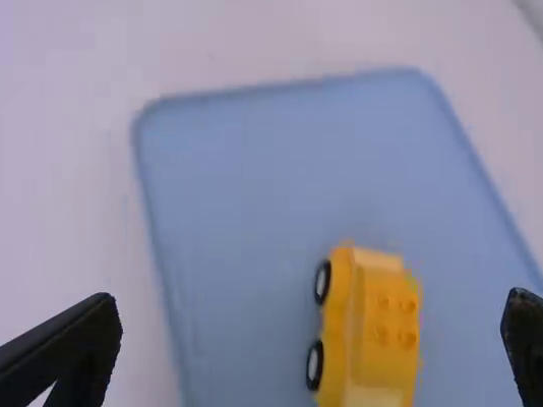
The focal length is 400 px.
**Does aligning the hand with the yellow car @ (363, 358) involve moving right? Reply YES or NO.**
YES

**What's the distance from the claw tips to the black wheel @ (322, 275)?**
around 0.163 metres

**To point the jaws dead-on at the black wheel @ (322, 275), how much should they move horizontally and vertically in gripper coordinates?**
right by 0.009 metres; down by 0.100 metres

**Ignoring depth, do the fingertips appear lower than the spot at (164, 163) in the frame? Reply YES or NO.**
YES

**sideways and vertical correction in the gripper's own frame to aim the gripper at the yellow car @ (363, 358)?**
right by 0.027 metres; down by 0.100 metres

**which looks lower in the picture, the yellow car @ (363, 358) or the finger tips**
the yellow car @ (363, 358)

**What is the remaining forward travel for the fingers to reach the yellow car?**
around 0.067 metres

